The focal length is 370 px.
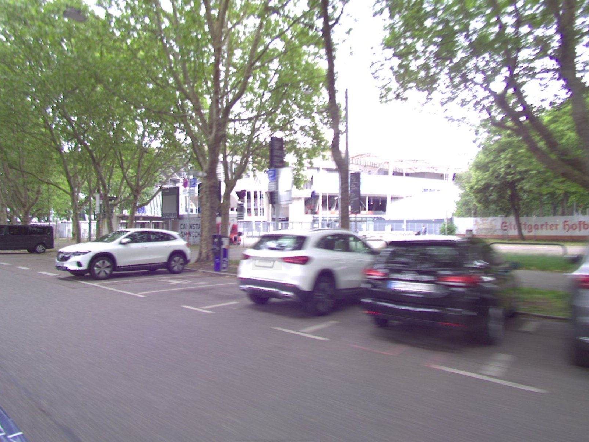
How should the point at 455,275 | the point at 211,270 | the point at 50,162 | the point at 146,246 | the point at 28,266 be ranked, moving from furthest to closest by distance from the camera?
the point at 50,162, the point at 28,266, the point at 211,270, the point at 146,246, the point at 455,275

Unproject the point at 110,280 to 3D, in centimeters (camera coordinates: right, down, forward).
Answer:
(-557, 176, 1085)

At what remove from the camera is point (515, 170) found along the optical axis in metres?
30.5

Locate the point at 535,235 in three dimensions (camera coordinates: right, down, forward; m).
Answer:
(21.83, 1.32, 34.51)

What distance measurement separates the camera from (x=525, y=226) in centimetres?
3502

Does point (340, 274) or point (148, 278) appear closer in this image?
point (340, 274)

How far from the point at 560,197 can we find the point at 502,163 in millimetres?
14200

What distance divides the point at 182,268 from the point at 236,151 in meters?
18.9

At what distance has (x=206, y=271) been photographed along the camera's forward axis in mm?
13641

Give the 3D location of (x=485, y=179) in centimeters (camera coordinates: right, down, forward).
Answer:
(1614, -344, 3203)

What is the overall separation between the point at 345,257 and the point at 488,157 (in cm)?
3049

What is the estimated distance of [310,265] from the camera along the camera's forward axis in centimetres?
646

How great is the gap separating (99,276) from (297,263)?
759 centimetres

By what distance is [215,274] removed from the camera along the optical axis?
13269mm

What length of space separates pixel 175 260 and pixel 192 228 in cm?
1922

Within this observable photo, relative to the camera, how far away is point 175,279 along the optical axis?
11510 mm

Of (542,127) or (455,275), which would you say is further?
(542,127)

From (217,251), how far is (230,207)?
1325cm

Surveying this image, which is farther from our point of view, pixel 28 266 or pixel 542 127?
pixel 28 266

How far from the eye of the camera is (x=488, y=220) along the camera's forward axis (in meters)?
36.9

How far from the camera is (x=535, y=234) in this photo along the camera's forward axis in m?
34.5

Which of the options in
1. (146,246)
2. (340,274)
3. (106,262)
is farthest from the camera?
(146,246)

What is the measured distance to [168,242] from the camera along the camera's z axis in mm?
13007
